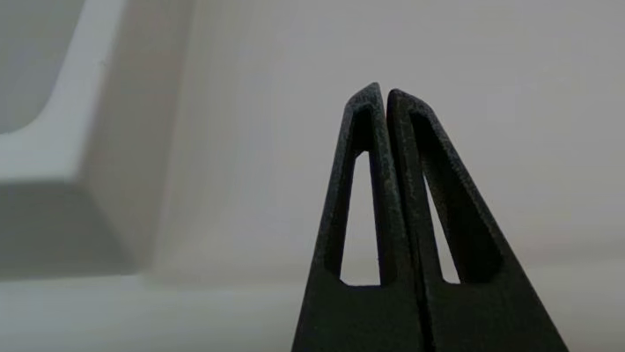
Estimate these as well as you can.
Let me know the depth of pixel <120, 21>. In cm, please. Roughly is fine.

20 cm from the camera.

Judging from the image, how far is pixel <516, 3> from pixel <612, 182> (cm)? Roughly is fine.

About 11 cm apart.

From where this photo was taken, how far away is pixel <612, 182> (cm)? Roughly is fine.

Looks like 22 cm.

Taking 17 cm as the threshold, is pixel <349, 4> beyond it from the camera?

yes

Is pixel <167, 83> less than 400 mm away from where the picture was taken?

yes

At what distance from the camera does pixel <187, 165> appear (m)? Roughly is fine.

It's 0.25 m away.

